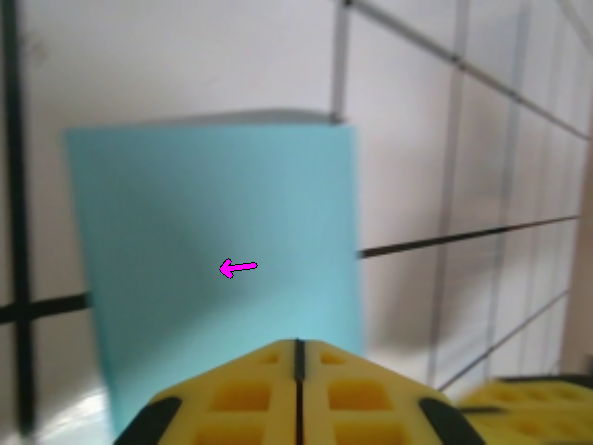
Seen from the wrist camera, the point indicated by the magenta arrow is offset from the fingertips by 0.024 m to the left.
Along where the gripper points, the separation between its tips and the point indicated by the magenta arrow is 0.026 m.
